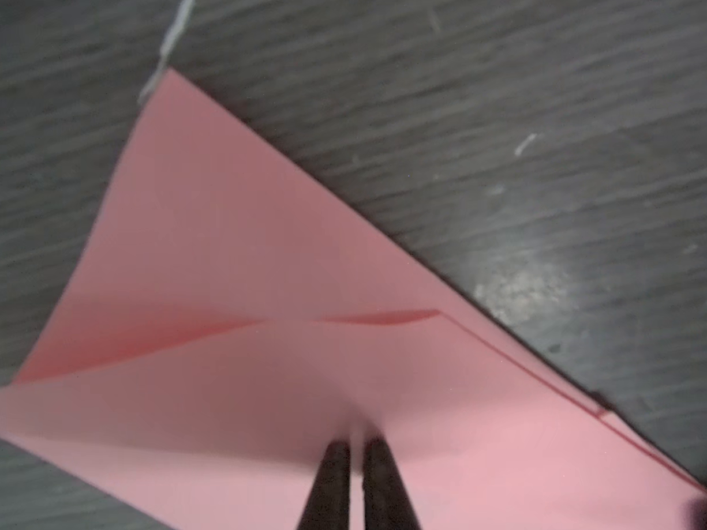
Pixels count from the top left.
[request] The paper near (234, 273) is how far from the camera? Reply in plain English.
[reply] Close to 3.0 inches.
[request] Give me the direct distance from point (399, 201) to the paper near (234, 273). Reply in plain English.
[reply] 1.4 inches
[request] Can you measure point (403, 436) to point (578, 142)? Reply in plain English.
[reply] About 2.7 inches.
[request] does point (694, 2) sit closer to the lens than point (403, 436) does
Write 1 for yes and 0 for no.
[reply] 1
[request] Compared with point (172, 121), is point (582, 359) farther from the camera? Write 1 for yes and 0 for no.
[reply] 1
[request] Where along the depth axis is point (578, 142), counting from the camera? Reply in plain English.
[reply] 2.6 inches from the camera.
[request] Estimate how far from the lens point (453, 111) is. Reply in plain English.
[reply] 2.6 inches from the camera.
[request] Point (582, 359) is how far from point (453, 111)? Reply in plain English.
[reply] Best guess: 2.3 inches.
